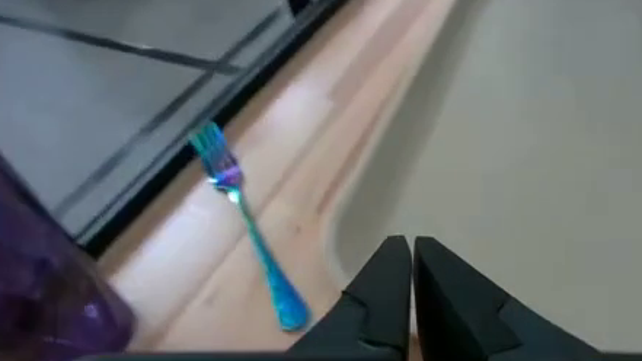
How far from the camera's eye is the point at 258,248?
0.340 meters

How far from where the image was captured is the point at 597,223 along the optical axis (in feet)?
0.933

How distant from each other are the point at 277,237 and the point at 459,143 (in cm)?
15.7

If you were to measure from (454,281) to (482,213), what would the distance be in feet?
0.823

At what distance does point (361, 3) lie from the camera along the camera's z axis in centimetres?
54.9

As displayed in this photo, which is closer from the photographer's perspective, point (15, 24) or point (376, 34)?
point (376, 34)

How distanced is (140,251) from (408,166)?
0.694 ft

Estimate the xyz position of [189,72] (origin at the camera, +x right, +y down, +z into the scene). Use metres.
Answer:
(-0.584, -0.491, 2.210)

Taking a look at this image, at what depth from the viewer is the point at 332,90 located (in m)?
0.449

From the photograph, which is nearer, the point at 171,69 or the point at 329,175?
the point at 329,175

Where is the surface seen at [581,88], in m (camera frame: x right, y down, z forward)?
(0.217, -0.077, 0.368)

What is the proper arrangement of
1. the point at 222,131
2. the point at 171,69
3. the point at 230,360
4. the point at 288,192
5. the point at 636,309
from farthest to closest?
the point at 171,69 > the point at 222,131 > the point at 288,192 > the point at 636,309 > the point at 230,360

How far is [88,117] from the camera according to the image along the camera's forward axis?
7.118 feet

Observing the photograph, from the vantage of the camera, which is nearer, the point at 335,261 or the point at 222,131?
the point at 335,261

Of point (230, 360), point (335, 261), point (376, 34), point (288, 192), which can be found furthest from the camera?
point (376, 34)

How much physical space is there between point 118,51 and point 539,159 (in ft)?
8.408

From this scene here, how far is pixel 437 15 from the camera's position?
0.495 meters

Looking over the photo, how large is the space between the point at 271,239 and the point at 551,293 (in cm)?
19.1

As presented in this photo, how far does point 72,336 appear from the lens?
27.4cm

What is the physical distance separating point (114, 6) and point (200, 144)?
2.857 metres

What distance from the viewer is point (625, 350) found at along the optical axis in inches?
9.12

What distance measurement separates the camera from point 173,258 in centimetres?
35.8

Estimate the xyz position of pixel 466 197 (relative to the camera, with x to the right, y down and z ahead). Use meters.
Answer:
(0.103, 0.012, 0.325)
